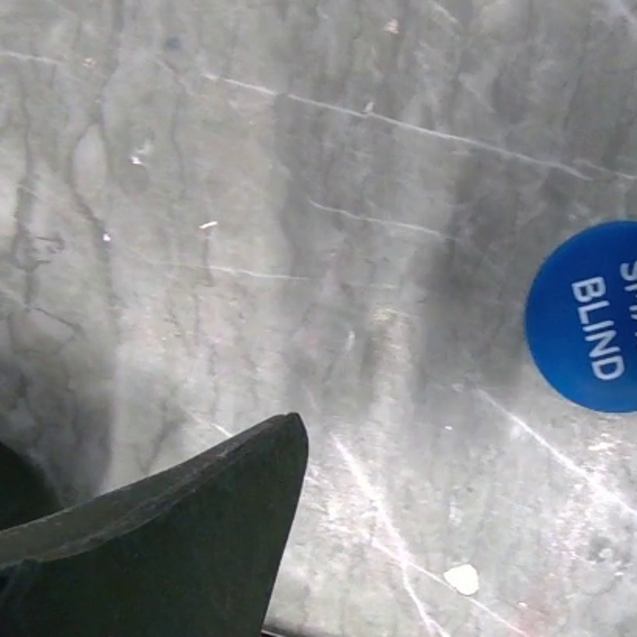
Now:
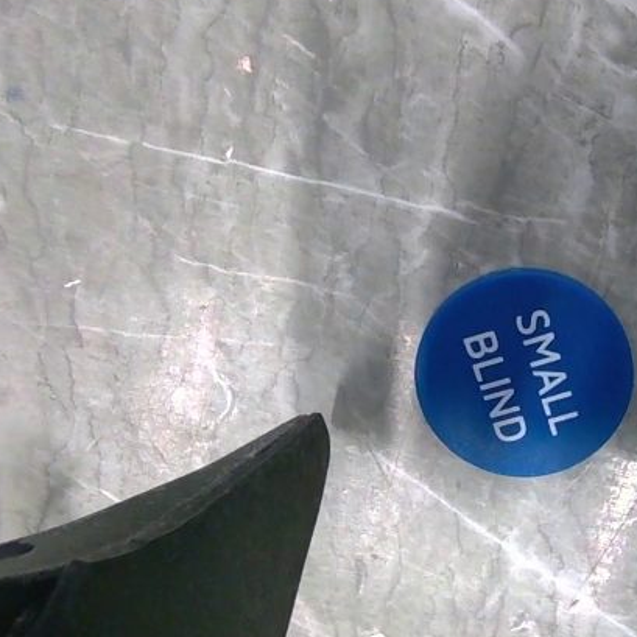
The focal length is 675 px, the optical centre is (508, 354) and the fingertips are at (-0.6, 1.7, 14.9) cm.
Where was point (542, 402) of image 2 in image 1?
out of view
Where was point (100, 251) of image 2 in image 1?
[238, 195]
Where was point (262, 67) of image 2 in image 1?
[407, 30]
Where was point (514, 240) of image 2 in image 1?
[622, 195]
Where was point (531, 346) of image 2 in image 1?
[632, 291]
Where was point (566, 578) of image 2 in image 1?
out of view
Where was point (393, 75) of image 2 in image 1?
[525, 42]
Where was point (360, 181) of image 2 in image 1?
[488, 137]
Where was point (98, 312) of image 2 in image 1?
[230, 253]
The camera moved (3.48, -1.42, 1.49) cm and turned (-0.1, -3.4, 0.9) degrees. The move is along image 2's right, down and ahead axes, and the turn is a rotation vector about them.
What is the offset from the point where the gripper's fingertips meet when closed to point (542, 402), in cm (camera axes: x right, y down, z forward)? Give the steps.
Same point in image 1: out of view, so can't triangulate
Estimated depth ≈ 15.0 cm
Right of the camera = (x - centre x) × depth / focal length = (542 - 508) × 15.0 / 675 = 0.8 cm
Down from the camera = (y - centre y) × depth / focal length = (402 - 354) × 15.0 / 675 = 1.1 cm
Offset = (right, down, depth) - fingertips = (0.8, 1.1, 15.0) - (-0.6, 1.7, 14.9) = (1.4, -0.6, 0.1) cm
If I closed now, would that point be between the fingertips? maybe
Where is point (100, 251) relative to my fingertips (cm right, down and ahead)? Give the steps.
Same point in image 1: (238, 195)
Lens distortion: small
With the camera's turn undone = (238, 195) rotated by (0.1, 3.4, -0.9) degrees = (281, 201)
Disparity in x = 281 - 100 = 181 px
Pixels from centre = 281 - 508 = -227 px
Depth = (focal length × move right - pixels from centre × move ahead) / disparity = (675 × 3.48 - (-227) × 1.49) / 181 = (2349 - (-338.23)) / 181 = 2687.23 / 181 = 14.8 cm
Right of the camera = (x - centre x) × depth / focal length = (100 - 508) × 14.8 / 675 = -8.9 cm
Down from the camera = (y - centre y) × depth / focal length = (251 - 354) × 14.8 / 675 = -2.3 cm
Offset = (right, down, depth) - fingertips = (-8.9, -2.3, 14.8) - (-0.6, 1.7, 14.9) = (-8.3, -4.0, -0.1) cm
If I closed now, would that point be between the fingertips? no
